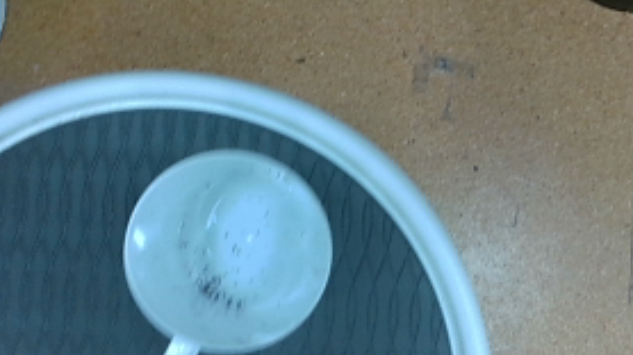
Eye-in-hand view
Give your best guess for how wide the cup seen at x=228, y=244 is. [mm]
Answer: 72 millimetres
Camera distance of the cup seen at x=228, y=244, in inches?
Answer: 12.3 inches
